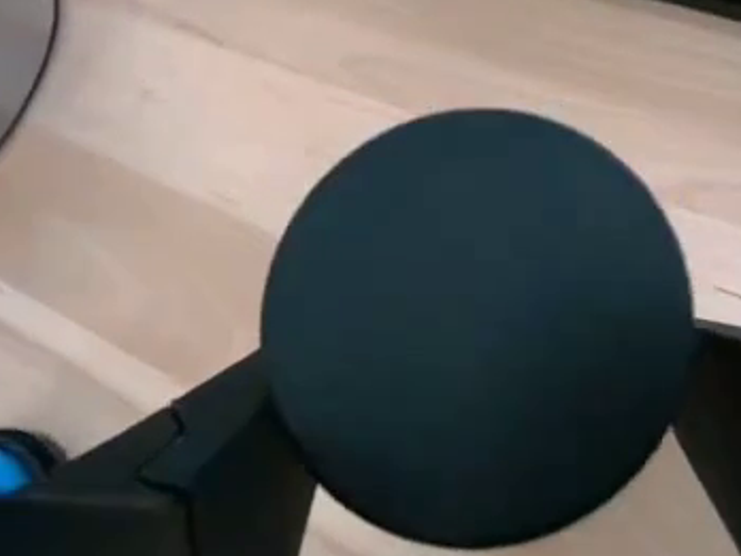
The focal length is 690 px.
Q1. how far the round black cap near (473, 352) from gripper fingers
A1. Roughly 3.9 centimetres

